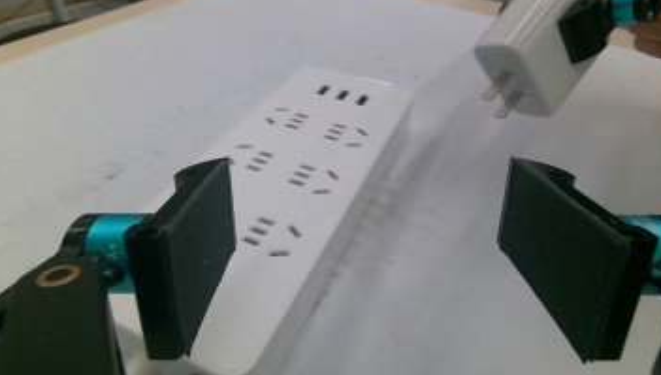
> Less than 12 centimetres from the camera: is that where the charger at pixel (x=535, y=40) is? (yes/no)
No
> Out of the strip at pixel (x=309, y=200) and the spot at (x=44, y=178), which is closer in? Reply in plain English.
The strip at pixel (x=309, y=200), by the look of it.
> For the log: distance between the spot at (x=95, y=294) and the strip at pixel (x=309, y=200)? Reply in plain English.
It comes to 13.9 centimetres.
